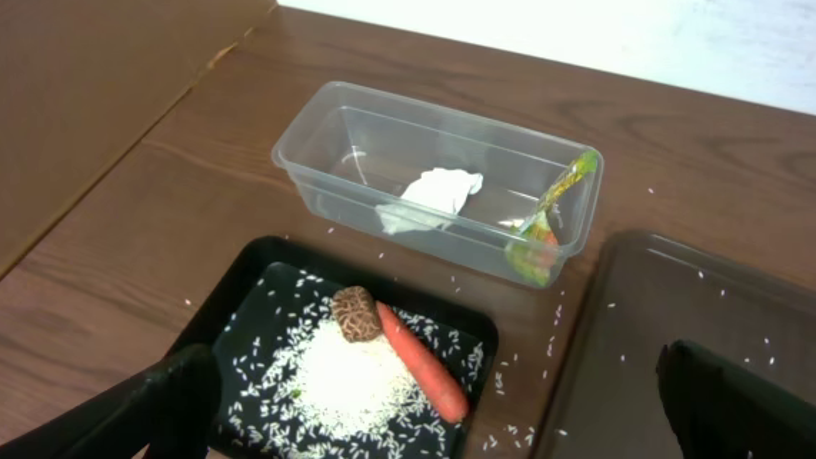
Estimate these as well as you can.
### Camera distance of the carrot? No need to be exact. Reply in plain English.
The camera's distance to the carrot comes out to 397 mm.

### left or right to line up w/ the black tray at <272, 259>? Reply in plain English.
To center on the black tray at <272, 259>, the arm must translate left.

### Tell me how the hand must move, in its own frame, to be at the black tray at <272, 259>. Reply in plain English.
In the end effector's own frame, reaching the black tray at <272, 259> takes a move of 181 mm to the left, 199 mm down and 344 mm forward.

